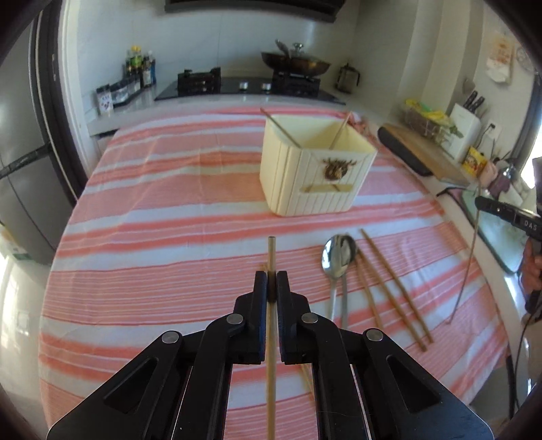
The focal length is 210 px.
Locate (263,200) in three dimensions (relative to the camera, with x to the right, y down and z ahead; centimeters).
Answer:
(-1.0, -4.1, 36.0)

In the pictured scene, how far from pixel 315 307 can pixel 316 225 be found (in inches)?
5.48

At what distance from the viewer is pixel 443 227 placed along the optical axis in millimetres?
374

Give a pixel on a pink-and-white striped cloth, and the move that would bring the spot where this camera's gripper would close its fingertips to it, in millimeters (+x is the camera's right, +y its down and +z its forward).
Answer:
(169,217), offset (-157, -46, 177)

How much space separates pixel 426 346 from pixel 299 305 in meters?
0.29

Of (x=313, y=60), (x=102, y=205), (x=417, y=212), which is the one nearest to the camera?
(x=102, y=205)

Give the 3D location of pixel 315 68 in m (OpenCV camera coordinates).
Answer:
(0.197, -0.658, 0.686)

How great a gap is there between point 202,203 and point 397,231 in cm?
36.6

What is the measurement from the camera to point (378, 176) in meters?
0.47

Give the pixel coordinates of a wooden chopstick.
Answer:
(271, 257)

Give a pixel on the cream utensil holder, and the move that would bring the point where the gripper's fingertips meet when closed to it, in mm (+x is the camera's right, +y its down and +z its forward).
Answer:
(315, 169), offset (64, -110, 147)

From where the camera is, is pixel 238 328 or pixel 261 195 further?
pixel 261 195

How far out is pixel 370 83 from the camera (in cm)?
83.9

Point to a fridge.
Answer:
[24,176]

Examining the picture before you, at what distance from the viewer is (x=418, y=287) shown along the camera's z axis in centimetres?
27.3

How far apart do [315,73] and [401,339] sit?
964 millimetres

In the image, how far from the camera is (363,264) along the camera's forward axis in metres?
0.29

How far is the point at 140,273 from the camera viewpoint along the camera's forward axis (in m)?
0.24

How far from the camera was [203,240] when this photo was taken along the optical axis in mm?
290

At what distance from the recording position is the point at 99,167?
38.8 centimetres

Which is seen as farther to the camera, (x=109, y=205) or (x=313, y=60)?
(x=313, y=60)
